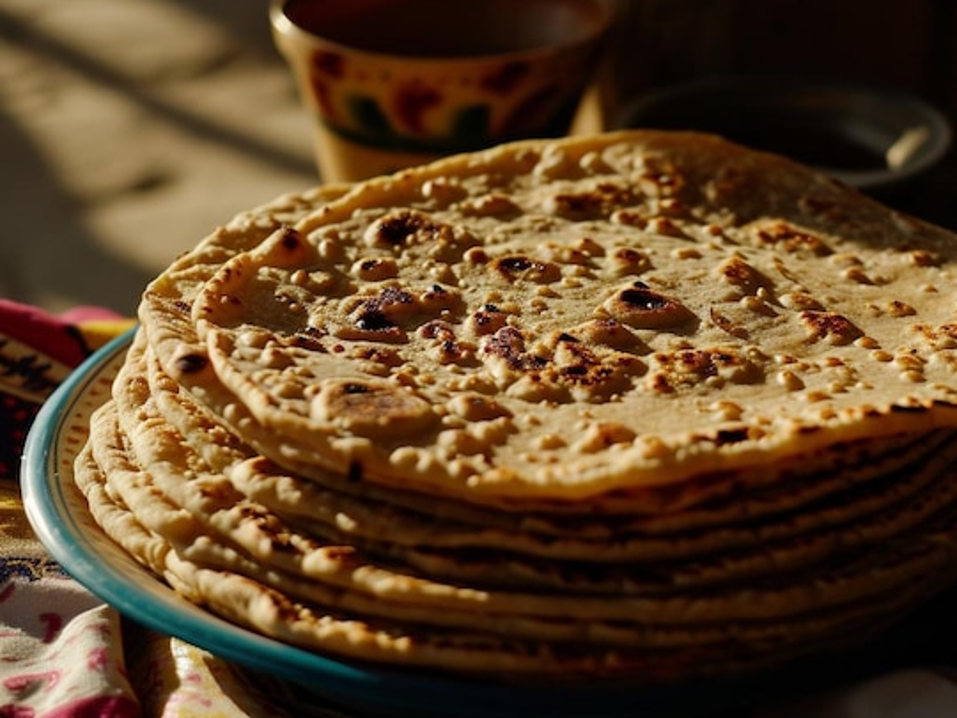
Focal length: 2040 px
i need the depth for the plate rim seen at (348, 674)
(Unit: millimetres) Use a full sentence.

Looking through the camera, the plate rim seen at (348, 674) is about 428 mm away.

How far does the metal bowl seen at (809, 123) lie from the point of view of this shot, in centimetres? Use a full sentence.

The distance between the lens and the metal bowl seen at (809, 123) is 73.7 cm.

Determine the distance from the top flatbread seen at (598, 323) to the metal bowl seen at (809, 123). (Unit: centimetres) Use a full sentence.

A straight line from the top flatbread seen at (598, 323) to the metal bowl seen at (809, 123) would be 26.9 cm long.

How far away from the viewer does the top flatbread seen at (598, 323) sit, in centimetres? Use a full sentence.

The top flatbread seen at (598, 323) lies at roughly 49.2 cm from the camera.

